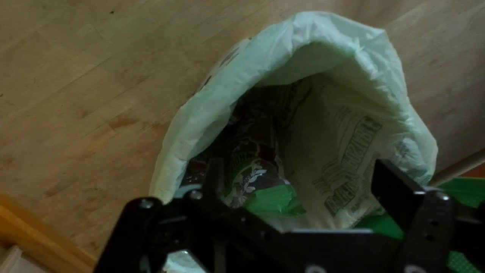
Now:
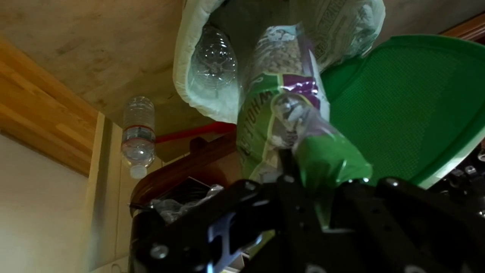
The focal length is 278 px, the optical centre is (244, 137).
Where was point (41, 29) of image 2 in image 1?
[30, 172]
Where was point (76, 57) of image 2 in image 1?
[66, 197]
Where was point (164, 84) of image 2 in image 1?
hidden
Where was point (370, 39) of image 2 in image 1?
[422, 181]
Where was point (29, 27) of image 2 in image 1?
[18, 170]
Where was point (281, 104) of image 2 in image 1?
moved
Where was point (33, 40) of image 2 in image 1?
[21, 183]
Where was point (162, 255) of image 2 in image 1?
on the gripper
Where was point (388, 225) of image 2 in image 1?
on the gripper
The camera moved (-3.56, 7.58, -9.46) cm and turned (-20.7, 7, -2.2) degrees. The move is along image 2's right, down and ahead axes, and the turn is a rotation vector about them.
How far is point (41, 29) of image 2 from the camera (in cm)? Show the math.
Match in image 1: (30, 172)
Lens distortion: small
Corrected for the turn = (30, 172) rotated by (20.7, -7, 2.2) degrees = (-37, 58)
Shift in x = -37 − 41 = -78 px
Pixels from centre = -37 − 244 = -281 px
Depth = (focal length × move right − pixels from centre × move ahead) / shift = (278 × (-3.56) − (-281) × (-9.46)) / (-78) = (-989.68 − 2658.26) / (-78) = -3647.94 / (-78) = 46.8 cm
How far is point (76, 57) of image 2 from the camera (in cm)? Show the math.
Match in image 1: (66, 197)
Lens distortion: small
Corrected for the turn = (66, 197) rotated by (20.7, -7, 2.2) degrees = (15, 88)
Shift in x = 15 − 76 = -61 px
Pixels from centre = 15 − 244 = -229 px
Depth = (focal length × move right − pixels from centre × move ahead) / shift = (278 × (-3.56) − (-229) × (-9.46)) / (-61) = (-989.68 − 2166.34) / (-61) = -3156.02 / (-61) = 51.7 cm
